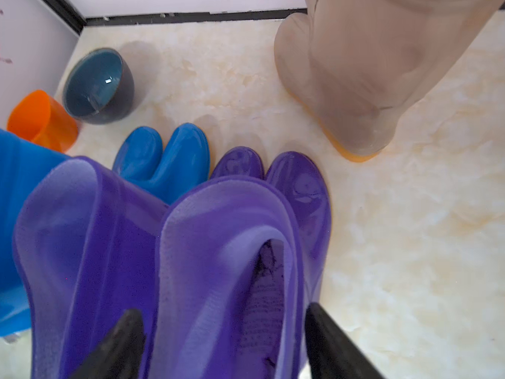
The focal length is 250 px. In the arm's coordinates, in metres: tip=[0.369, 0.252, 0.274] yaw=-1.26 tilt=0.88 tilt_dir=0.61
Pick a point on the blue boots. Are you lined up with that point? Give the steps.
Blue boots: at (163, 166)
Going straight down, the gripper lands at: (292, 294)
Offset right in the image ≈ -0.157 m
Offset up in the image ≈ 0.155 m
Image right, in the arm's axes = (cos(yaw), sin(yaw)) = (cos(-1.26), sin(-1.26)) = (0.306, -0.952)
Image up, in the arm's axes = (-sin(yaw), cos(yaw)) = (0.952, 0.306)
Move = offset right · image right + offset up · image up = -0.157 · (0.306, -0.952) + 0.155 · (0.952, 0.306) = (0.100, 0.197) m
New position = tip + move = (0.369, 0.252) + (0.100, 0.197) = (0.469, 0.449) m
Distance to move = √(0.100² + 0.197²) = 0.221 m
Lined up (within 0.02 m)? 0.221 ≥ 0.02, so no
